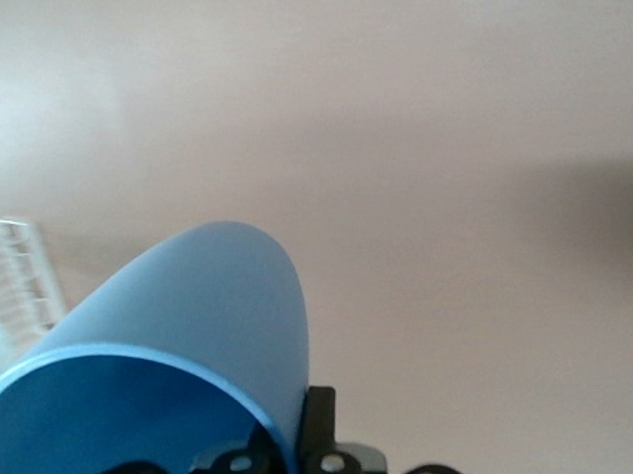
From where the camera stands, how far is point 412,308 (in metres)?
0.47

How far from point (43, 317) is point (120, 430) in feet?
3.30

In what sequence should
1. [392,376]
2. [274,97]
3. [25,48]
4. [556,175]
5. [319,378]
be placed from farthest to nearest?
[25,48] > [319,378] > [392,376] > [274,97] > [556,175]

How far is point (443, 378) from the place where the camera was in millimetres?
482

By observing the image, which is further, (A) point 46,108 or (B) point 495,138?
(A) point 46,108

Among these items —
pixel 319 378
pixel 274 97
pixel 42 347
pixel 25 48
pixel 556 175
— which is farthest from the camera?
pixel 25 48

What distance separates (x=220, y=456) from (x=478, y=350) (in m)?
0.36

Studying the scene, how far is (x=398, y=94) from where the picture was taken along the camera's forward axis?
40.9cm

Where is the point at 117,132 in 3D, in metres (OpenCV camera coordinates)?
(-0.234, -0.124, 0.681)

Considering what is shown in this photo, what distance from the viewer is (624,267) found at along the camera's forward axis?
1.133 ft

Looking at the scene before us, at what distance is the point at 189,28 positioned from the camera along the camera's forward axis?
20.92 inches

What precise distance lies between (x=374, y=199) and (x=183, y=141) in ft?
0.80

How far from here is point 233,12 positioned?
0.49m

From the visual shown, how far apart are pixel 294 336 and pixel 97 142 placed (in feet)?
2.10

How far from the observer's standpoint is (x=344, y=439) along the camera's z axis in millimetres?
626

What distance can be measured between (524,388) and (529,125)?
0.20 m

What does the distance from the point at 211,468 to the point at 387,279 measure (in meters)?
0.37

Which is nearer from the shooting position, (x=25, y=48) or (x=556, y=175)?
(x=556, y=175)

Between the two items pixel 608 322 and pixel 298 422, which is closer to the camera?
pixel 298 422

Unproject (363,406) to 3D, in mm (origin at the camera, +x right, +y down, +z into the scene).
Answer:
(47, 165, 566)

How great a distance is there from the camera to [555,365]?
15.96 inches

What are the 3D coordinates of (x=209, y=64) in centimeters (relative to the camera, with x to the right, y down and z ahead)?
(-9.9, -16.0, 53.0)

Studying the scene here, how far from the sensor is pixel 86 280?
895 mm
